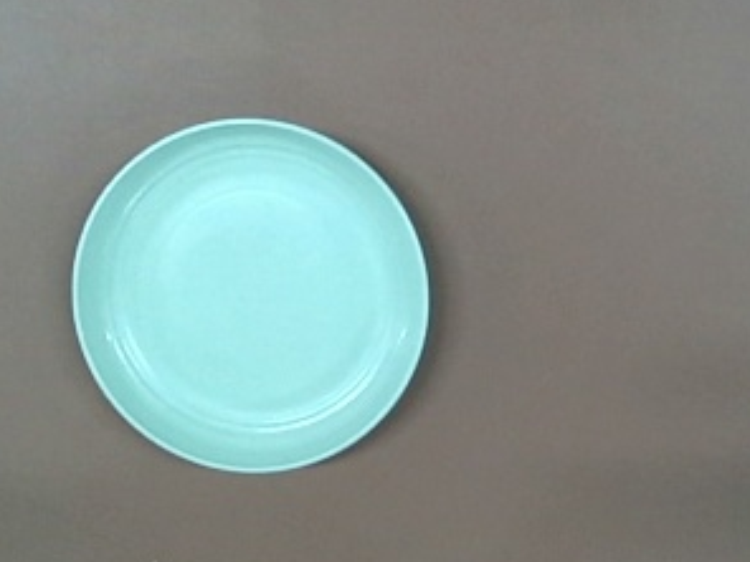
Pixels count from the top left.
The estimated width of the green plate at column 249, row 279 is 198 millimetres.
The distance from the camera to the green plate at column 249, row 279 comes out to 564 millimetres.
